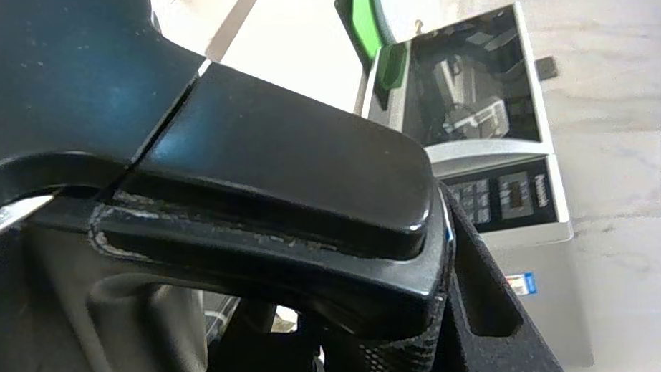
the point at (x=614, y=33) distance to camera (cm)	123.0
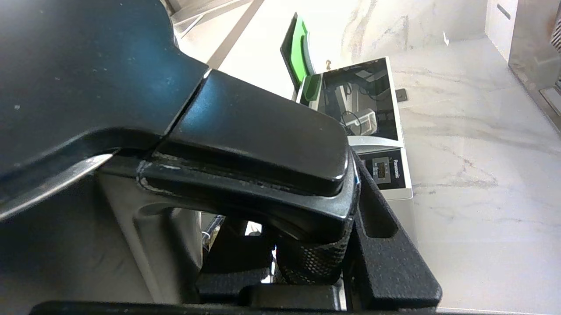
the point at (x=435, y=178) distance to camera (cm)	92.9
